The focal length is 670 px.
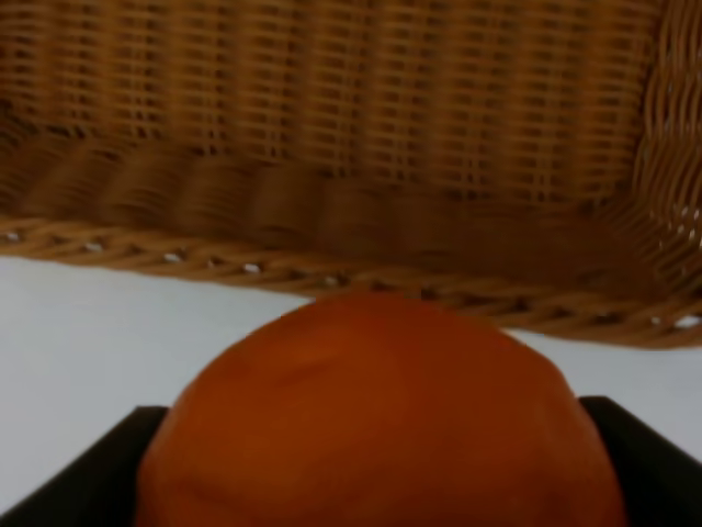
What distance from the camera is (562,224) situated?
0.736ft

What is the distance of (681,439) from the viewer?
0.28 m

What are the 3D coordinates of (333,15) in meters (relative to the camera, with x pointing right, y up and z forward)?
(-0.007, 0.083, 0.224)

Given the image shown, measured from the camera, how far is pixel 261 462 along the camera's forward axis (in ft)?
0.26

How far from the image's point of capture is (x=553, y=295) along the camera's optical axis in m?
0.18

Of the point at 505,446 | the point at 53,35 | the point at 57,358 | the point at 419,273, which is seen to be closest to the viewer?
the point at 505,446

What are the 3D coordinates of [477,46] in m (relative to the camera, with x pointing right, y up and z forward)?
(0.041, 0.073, 0.225)

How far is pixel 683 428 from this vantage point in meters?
0.28

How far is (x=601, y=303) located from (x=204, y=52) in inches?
5.93

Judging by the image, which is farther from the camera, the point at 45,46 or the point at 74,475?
the point at 45,46

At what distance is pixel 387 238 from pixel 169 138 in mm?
89

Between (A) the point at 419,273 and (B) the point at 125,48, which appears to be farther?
(B) the point at 125,48

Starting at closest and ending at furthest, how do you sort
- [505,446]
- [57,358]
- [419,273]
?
[505,446] < [419,273] < [57,358]

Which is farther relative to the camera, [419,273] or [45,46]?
[45,46]

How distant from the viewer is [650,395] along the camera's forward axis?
0.28 m

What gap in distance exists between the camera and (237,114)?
0.23 m

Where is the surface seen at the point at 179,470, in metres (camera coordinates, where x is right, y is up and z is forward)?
(-0.022, -0.026, 0.085)

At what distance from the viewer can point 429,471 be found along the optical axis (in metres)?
0.08

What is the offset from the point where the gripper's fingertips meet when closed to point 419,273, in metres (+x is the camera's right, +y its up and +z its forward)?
(0.015, 0.028, 0.059)

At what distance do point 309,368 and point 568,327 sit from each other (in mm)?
113

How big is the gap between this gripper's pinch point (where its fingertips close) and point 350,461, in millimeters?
42

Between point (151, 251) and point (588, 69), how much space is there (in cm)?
15.4

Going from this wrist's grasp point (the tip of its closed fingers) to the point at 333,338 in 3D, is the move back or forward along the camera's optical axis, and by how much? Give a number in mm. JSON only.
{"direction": "back", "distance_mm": 31}

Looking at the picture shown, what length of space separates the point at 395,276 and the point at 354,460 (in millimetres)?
103

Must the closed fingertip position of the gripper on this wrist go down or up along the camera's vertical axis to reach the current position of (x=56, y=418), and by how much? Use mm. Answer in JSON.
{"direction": "down", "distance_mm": 32}

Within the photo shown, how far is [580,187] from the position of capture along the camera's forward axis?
0.765ft

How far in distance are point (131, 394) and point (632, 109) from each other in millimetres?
217
